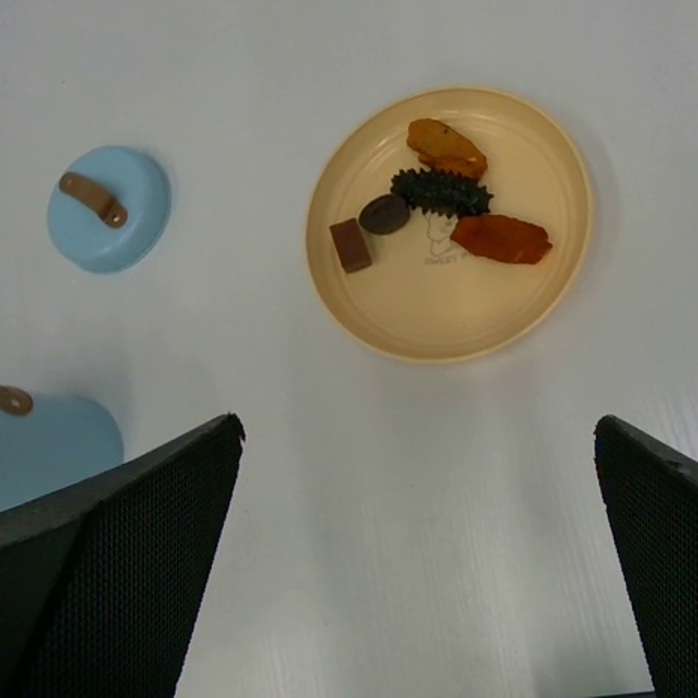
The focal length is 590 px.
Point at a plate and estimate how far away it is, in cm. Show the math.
Position in the image: (433, 303)
Endpoints: (306, 224), (590, 224)
Size in pixels = 590 - 306 = 284 px
Real size ~ 19.9 cm
Depth = focal length * real size / size in pixels = 590 * 19.9 / 284 = 41.3 cm
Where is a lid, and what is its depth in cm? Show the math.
Position in the image: (108, 206)
Endpoints: (73, 262), (145, 154)
Size in pixels = sqrt((145 - 73)**2 + (262 - 154)**2) = 130 px
Real size ~ 10.7 cm
Depth = focal length * real size / size in pixels = 590 * 10.7 / 130 = 48.6 cm
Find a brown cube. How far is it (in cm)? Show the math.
Position in the image: (345, 233)
Endpoints: (343, 223), (358, 268)
Size in pixels = sqrt((358 - 343)**2 + (268 - 223)**2) = 47 px
Real size ~ 3.5 cm
Depth = focal length * real size / size in pixels = 590 * 3.5 / 47 = 43.9 cm
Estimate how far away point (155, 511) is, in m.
0.105
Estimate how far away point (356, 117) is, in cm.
46.4
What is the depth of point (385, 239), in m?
0.430
